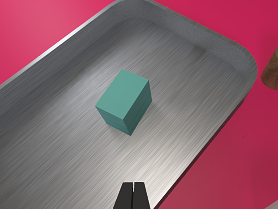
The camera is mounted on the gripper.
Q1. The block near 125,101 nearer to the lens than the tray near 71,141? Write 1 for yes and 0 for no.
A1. 1

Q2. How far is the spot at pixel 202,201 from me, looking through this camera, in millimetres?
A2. 196 millimetres.

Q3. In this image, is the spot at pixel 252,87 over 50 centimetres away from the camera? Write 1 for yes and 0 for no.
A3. 0

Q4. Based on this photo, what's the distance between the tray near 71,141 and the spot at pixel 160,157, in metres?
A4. 0.098 metres.

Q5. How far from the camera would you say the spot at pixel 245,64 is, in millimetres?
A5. 233 millimetres.

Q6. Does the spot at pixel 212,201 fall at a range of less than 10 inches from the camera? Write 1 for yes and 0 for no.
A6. 1

